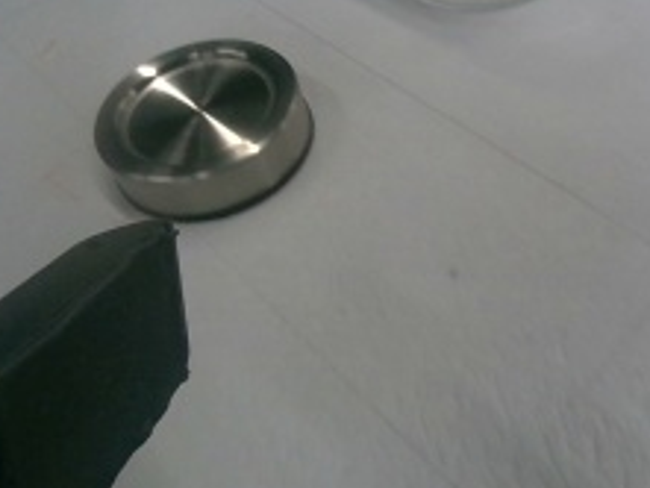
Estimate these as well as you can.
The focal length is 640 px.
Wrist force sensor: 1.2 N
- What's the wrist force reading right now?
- 1.2 N
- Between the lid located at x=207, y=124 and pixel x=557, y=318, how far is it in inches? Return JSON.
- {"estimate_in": 5.2}
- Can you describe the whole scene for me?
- A round, shiny metal piece that looks like a lid sits on a white, slightly creased surface. A dark gripper finger comes in from the lower left, with its tip near the metal piece. Part of a clear, curved object is just visible at the top edge.
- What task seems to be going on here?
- Probably reaching for the round metal piece
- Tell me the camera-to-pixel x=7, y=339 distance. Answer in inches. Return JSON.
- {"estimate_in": 2.7}
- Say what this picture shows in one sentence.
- A close-up of a dark gripper finger beside a round, brushed-metal object on a white surface.
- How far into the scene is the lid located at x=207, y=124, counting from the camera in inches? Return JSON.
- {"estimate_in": 9.0}
